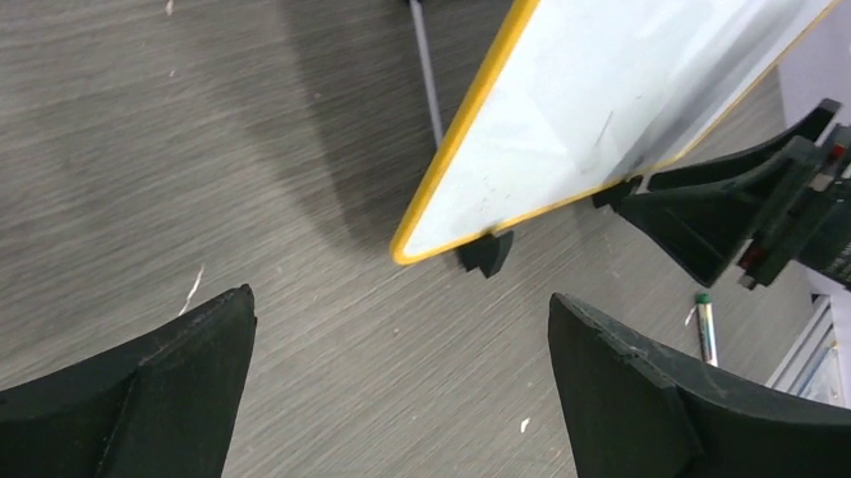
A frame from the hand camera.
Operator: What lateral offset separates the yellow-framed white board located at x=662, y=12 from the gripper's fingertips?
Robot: Right 105 millimeters.
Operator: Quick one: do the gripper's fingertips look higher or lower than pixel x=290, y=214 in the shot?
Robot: Lower.
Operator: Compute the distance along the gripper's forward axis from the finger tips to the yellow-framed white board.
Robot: About 130 millimeters.
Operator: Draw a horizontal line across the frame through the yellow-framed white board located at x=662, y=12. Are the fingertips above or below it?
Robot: Below.
